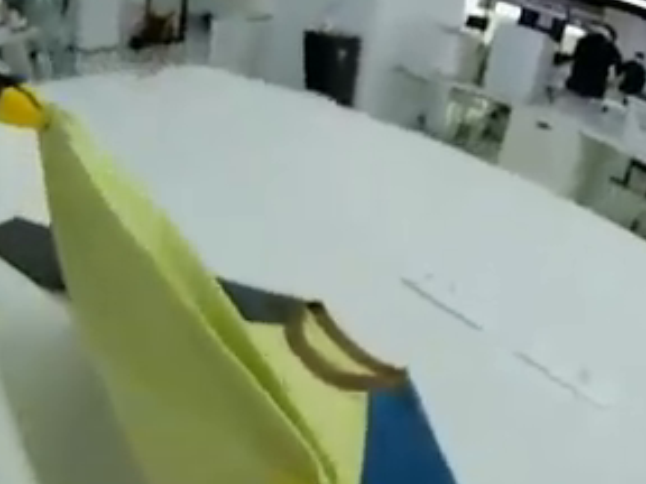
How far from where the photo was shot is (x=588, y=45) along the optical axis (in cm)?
342.0

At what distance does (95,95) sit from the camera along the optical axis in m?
1.328

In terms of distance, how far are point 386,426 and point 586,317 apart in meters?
0.361

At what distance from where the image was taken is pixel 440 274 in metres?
0.608

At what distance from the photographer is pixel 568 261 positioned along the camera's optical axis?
0.704 m

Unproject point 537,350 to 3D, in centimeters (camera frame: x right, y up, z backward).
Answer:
(24.2, -11.9, -48.8)

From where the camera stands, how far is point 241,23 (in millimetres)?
3353

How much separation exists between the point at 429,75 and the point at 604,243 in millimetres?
2048

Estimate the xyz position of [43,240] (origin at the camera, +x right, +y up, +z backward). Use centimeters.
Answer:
(-37.3, 0.9, -56.1)

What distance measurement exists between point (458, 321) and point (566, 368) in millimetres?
137

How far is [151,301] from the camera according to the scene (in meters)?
0.164

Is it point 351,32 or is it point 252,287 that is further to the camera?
point 351,32

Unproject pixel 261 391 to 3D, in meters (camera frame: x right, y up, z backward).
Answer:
(-0.018, -0.044, -0.135)

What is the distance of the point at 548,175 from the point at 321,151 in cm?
165.8

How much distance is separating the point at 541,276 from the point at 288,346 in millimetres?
406

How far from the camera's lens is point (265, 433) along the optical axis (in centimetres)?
13.0

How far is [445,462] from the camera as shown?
1.133 feet

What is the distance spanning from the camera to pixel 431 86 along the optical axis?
309.8cm

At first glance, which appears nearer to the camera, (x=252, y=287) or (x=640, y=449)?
(x=640, y=449)

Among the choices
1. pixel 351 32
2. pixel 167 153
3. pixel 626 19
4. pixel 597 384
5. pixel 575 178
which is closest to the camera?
pixel 597 384

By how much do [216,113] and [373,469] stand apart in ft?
3.510

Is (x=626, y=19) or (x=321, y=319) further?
(x=626, y=19)

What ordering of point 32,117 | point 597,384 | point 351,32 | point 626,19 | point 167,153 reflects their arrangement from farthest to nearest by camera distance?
point 626,19
point 351,32
point 167,153
point 597,384
point 32,117
